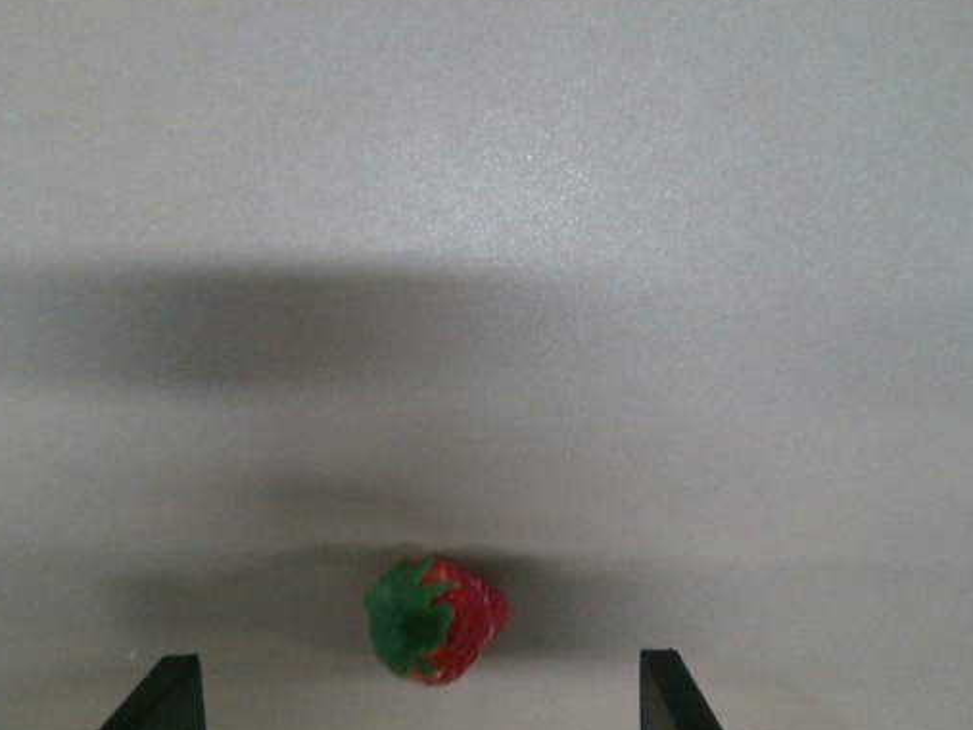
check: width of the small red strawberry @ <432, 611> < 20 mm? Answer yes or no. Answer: no
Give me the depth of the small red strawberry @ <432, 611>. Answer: approximately 187 mm
